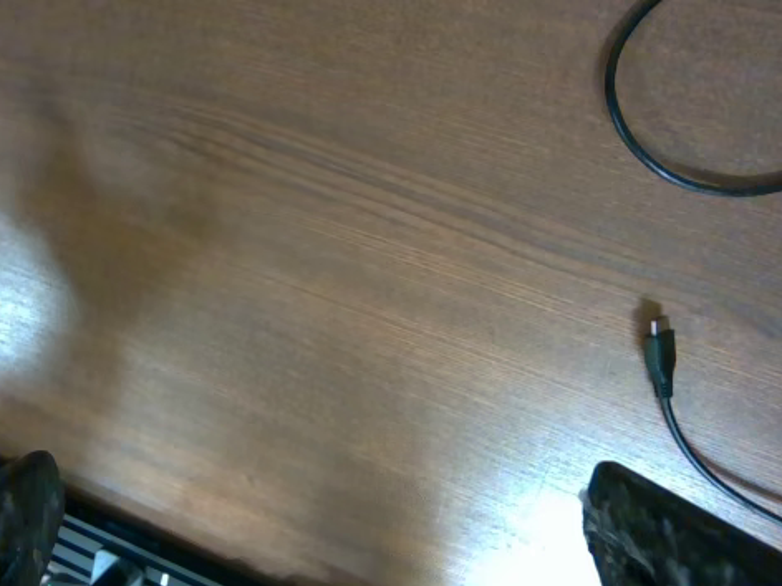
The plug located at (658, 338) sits 32.0 cm from the gripper's fingertips.
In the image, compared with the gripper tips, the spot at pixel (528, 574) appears lower.
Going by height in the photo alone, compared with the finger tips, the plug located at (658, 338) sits higher.
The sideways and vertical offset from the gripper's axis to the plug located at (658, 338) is 20.6 cm right and 9.4 cm down.
